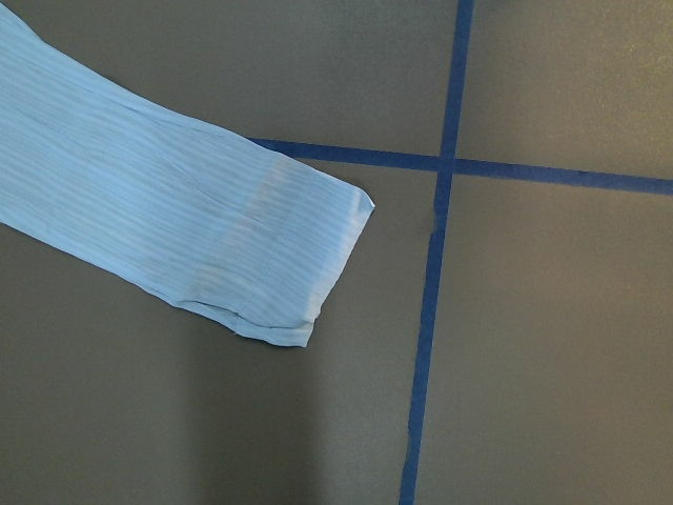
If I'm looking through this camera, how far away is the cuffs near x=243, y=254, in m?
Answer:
The cuffs near x=243, y=254 sits about 0.325 m away.
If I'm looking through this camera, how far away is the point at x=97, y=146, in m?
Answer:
The point at x=97, y=146 sits about 0.329 m away.
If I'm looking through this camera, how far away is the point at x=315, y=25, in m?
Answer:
The point at x=315, y=25 sits about 0.321 m away.
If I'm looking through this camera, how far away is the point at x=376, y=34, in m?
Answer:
The point at x=376, y=34 sits about 0.320 m away.
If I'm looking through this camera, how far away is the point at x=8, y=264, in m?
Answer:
The point at x=8, y=264 sits about 0.339 m away.
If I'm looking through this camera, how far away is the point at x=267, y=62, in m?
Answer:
The point at x=267, y=62 sits about 0.324 m away.
